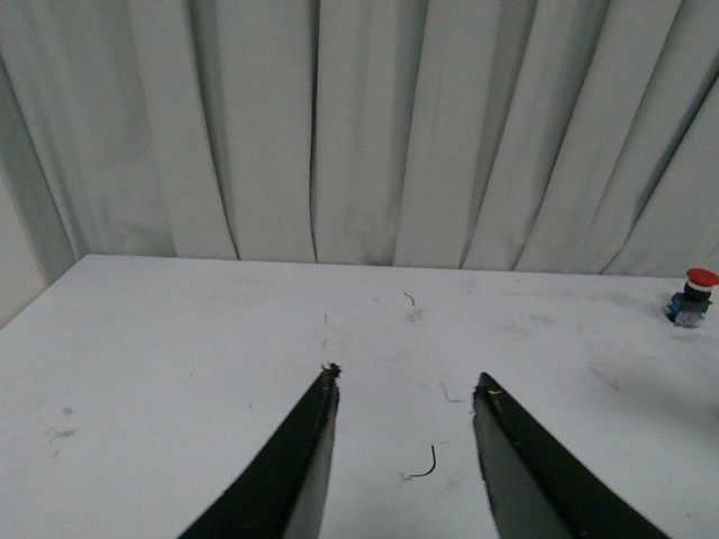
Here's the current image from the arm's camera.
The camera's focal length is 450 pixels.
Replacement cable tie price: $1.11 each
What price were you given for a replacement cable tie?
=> $1.11 each
Which has the lower depth value, pixel (27, 449) or the red button @ (693, 297)? Return JSON.
=> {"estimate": "pixel (27, 449)"}
between pixel (399, 54) and pixel (152, 487) which is further from camera
Return JSON.
=> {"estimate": "pixel (399, 54)"}
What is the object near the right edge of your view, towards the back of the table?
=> A red push button
Is pixel (108, 337) out past 300 millimeters from the camera? Return JSON.
=> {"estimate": true}
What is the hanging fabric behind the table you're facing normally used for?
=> It is normally used to block light or screen off an area.
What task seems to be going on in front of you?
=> No clear task; the gripper is open and empty
Depth to pixel (463, 64), please. I need it in millimeters. Return JSON.
=> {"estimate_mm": 503}
